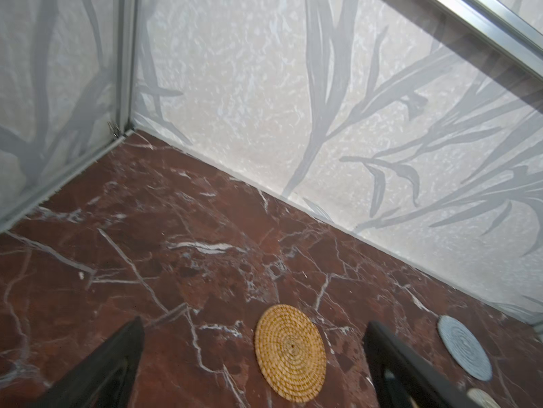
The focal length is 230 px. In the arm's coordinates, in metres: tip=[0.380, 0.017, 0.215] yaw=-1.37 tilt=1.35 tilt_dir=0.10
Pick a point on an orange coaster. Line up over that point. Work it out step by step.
Orange coaster: at (290, 353)
Going straight down, the gripper lands: below the image
Offset right in the image ≈ 0.143 m
Offset up in the image ≈ 0.070 m
Image right, in the arm's axes = (cos(yaw), sin(yaw)) = (cos(-1.37), sin(-1.37)) = (0.199, -0.980)
Image up, in the arm's axes = (-sin(yaw), cos(yaw)) = (0.980, 0.199)
Move = offset right * image right + offset up * image up = 0.143 * (0.199, -0.980) + 0.070 * (0.980, 0.199) = (0.097, -0.126) m
New position = tip + move = (0.380, 0.017) + (0.097, -0.126) = (0.477, -0.109) m
Length of the move = sqrt(0.097^2 + (-0.126)^2) = 0.159 m
Lined up before the move (within 0.02 m)? 0.159 >= 0.02, so no
